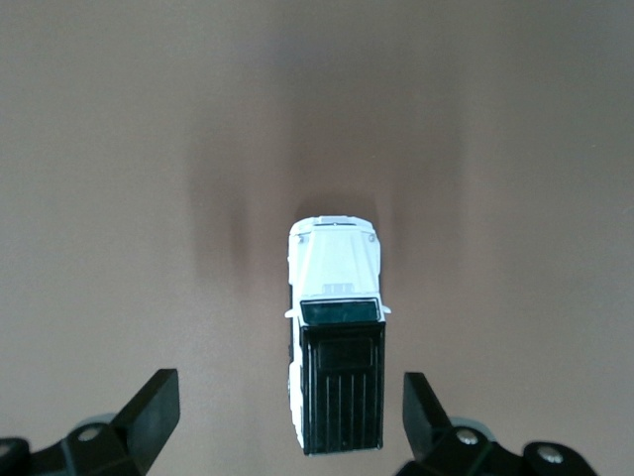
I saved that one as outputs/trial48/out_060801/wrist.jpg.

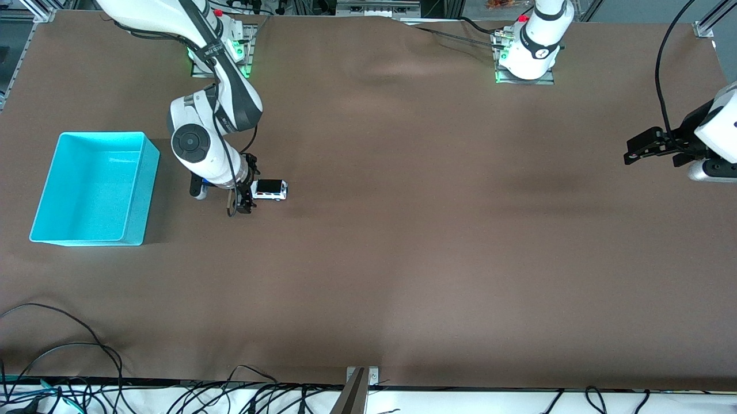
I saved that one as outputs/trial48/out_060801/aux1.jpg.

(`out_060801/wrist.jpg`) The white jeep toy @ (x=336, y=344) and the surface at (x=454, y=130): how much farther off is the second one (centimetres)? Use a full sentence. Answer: The distance from the camera to the surface at (x=454, y=130) minus the distance to the white jeep toy @ (x=336, y=344) comes out to 4.2 cm.
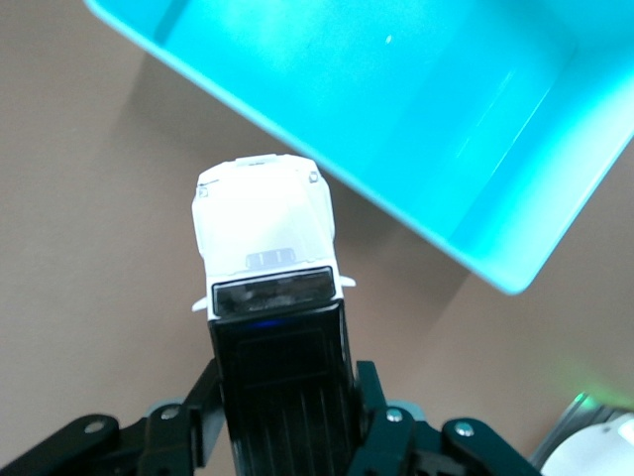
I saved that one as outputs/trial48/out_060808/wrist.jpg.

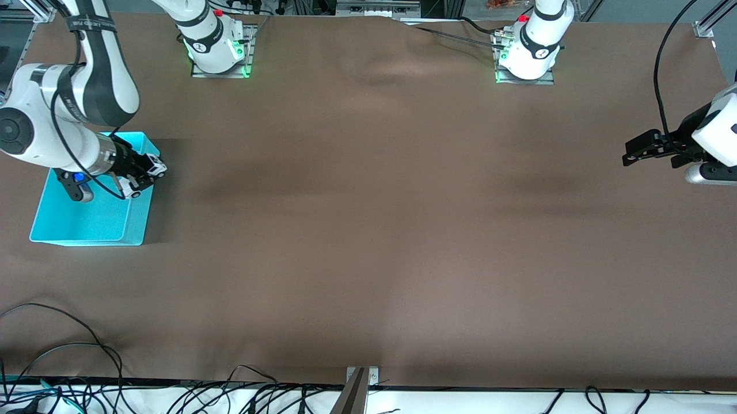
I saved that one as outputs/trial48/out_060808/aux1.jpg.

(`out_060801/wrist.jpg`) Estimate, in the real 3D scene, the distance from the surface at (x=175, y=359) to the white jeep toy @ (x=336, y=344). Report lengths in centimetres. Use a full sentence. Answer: A straight line from the surface at (x=175, y=359) to the white jeep toy @ (x=336, y=344) would be 10.7 cm long.
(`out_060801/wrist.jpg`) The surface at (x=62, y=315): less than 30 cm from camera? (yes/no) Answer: yes
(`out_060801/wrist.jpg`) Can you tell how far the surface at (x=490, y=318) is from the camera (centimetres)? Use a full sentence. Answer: Relative to the camera, the surface at (x=490, y=318) sits at a depth of 25.4 cm.
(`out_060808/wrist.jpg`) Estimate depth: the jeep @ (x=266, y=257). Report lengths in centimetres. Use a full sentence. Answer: The distance from the camera to the jeep @ (x=266, y=257) comes out to 12.9 cm.
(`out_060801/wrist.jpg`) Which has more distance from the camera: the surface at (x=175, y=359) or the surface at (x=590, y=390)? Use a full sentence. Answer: Of the surface at (x=590, y=390) and the surface at (x=175, y=359), the more distant from the viewpoint is the surface at (x=590, y=390).
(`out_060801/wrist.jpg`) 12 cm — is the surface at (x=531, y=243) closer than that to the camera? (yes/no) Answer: no
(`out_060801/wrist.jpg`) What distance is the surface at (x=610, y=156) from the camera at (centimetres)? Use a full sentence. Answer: Seen from the camera, the surface at (x=610, y=156) lies at a depth of 24.8 cm.
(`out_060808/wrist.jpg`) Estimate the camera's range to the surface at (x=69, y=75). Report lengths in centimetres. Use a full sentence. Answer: Along the camera's viewing axis, the surface at (x=69, y=75) is 26.8 cm out.
